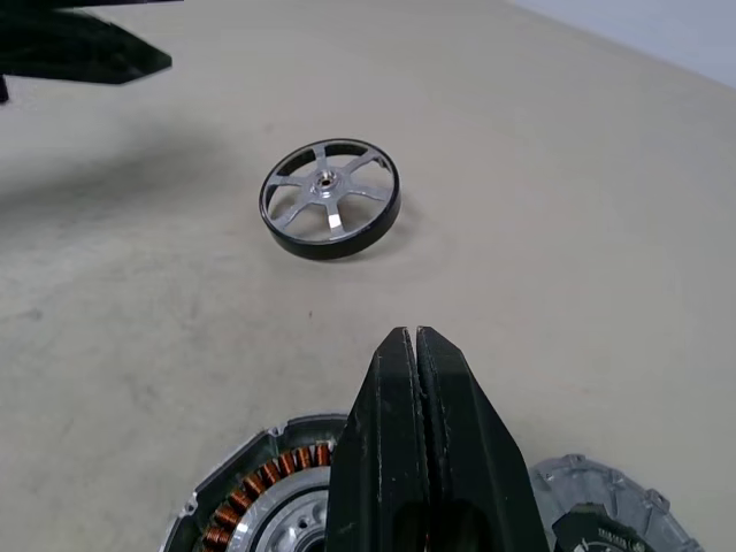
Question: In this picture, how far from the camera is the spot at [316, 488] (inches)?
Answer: The depth is 5.2 in.

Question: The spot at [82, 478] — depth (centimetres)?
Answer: 14.9 cm or so.

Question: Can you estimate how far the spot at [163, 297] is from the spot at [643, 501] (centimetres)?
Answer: About 20.5 cm apart.

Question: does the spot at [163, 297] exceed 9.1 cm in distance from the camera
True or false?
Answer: true

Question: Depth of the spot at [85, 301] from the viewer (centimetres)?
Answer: Around 20.8 cm.

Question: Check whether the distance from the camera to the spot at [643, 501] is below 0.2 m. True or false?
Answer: true

